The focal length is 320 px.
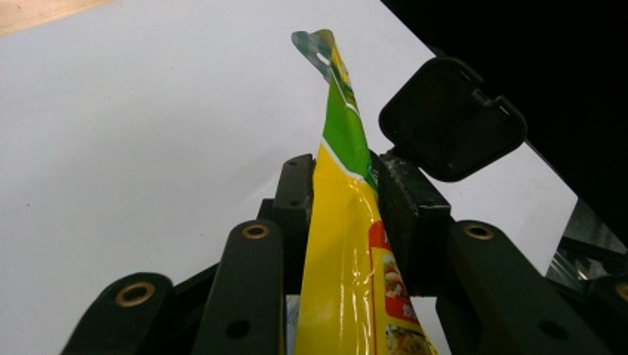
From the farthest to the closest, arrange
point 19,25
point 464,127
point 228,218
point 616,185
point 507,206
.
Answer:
1. point 616,185
2. point 507,206
3. point 19,25
4. point 228,218
5. point 464,127

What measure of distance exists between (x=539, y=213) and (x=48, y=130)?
499mm

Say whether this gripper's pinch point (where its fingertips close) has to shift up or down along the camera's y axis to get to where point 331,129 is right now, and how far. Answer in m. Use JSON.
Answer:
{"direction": "up", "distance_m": 0.020}

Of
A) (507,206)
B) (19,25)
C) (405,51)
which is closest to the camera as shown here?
(19,25)

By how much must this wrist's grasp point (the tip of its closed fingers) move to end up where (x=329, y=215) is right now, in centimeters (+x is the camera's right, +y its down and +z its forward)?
(-0.6, 0.8, -2.4)

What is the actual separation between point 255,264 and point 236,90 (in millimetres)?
274

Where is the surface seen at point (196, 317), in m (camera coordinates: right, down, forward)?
(-0.024, 0.029, 0.066)

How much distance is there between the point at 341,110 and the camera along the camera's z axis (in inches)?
4.83

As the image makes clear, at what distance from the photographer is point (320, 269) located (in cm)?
7.7

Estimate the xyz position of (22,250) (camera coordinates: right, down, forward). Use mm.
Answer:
(-193, 49, 211)

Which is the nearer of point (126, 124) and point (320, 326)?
point (320, 326)

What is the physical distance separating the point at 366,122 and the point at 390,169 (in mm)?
261

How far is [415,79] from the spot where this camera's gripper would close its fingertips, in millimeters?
115

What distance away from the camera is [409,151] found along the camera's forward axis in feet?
0.746

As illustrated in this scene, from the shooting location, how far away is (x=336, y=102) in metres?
0.125

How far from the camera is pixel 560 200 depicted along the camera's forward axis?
401 mm

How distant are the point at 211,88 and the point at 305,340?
0.922 ft

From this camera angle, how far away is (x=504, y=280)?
0.195ft

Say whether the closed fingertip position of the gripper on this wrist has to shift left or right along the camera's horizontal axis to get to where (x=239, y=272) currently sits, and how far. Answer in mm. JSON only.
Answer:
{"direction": "left", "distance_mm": 24}

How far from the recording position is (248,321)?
0.051 meters

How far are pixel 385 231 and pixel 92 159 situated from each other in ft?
0.808

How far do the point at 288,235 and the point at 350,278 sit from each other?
1.9 cm

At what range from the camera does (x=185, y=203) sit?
0.257 meters

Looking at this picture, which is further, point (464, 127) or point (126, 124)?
point (126, 124)

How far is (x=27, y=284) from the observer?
8.10 inches

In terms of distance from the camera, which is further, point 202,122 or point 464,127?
point 202,122

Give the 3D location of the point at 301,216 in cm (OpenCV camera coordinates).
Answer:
(-0.3, 1.0, 8.3)
